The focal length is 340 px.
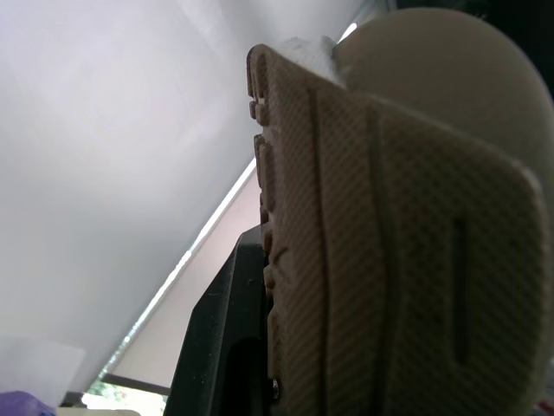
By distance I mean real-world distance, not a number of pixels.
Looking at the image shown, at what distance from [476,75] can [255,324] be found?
6.5cm

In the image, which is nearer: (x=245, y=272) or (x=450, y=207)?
(x=450, y=207)

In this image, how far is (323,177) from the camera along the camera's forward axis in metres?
0.061

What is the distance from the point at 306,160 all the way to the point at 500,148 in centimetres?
3.5

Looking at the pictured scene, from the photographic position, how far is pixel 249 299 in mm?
69

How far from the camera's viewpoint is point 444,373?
55 mm

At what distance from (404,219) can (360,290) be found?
14 mm

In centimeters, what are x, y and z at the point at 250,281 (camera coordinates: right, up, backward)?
(-0.6, -1.6, -7.3)

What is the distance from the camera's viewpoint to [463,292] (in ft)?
0.176

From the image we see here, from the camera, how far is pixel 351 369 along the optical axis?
0.194 ft

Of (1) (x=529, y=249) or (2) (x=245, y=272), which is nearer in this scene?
(1) (x=529, y=249)

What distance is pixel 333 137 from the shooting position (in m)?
0.060

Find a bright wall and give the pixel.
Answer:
(105, 130)

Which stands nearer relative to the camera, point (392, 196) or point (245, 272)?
point (392, 196)

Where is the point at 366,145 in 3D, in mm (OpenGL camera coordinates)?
(15, 11, -57)

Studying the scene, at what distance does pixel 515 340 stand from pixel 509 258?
0.013m

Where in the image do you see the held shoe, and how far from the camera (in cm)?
(389, 243), 5.6 cm

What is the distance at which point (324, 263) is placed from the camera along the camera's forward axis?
0.061m

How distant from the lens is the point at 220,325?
68 millimetres
